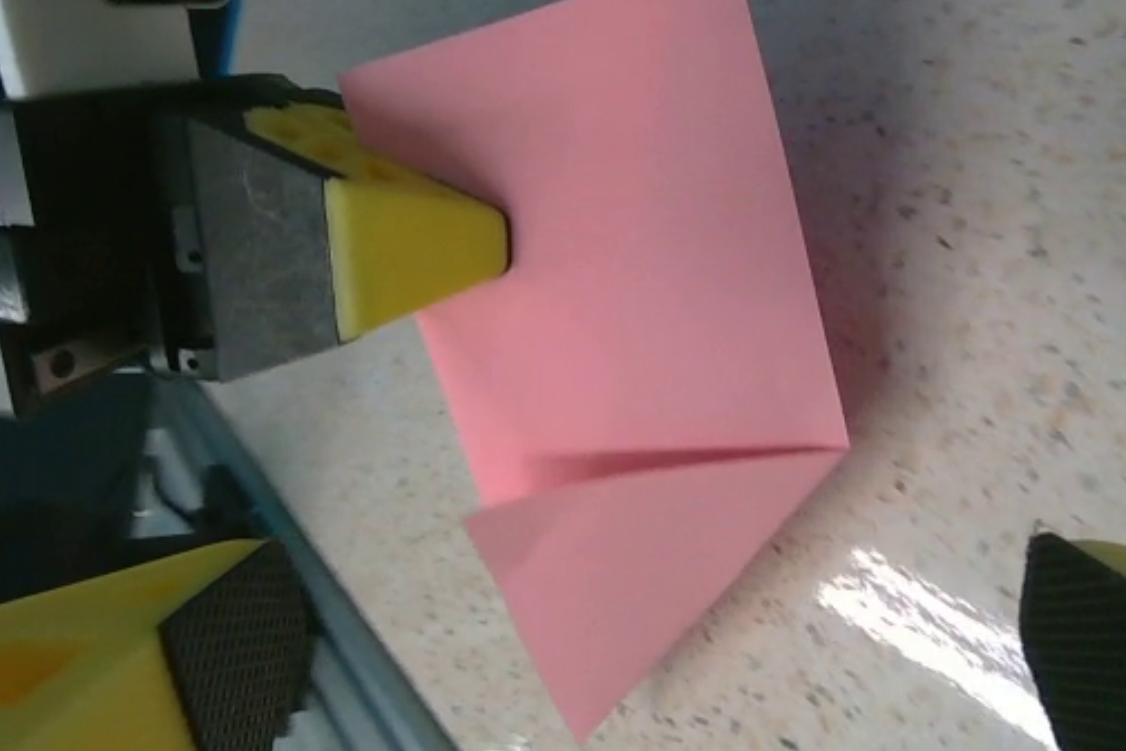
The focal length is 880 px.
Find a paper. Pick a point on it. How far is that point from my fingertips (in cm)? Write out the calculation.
Where the fingertips would meet: at (661, 584), depth ≈ 9.3 cm
Paper: at (637, 383), depth ≈ 19.6 cm
Ahead = object depth − fingertip depth = 19.6 − 9.3 = 10.3 cm
Right of the fingertips ≈ -0.4 cm
Down from the fingertips ≈ -0.7 cm
Distance = √(ahead² + right² + down²) = √(10.3² + (-0.4)² + (-0.7)²) = 10.3 cm
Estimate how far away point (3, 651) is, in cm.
7.0
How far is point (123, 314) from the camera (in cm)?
19.7
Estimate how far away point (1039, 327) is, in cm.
17.3
